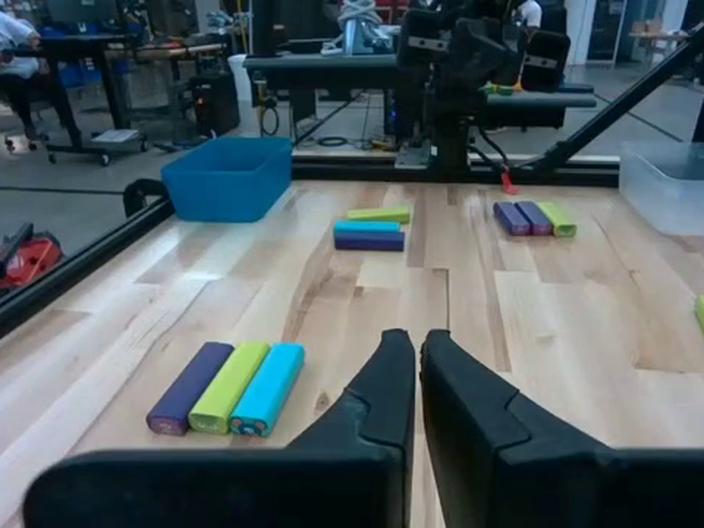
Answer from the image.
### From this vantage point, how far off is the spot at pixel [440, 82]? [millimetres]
645 mm.

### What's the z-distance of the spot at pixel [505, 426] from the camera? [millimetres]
63 mm.

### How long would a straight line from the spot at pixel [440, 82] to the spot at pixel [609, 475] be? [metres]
0.673 m.

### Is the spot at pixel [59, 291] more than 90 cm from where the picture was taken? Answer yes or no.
No.

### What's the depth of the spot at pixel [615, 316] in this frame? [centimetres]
38.7 cm.

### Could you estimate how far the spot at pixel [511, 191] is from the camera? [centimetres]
66.7 cm.

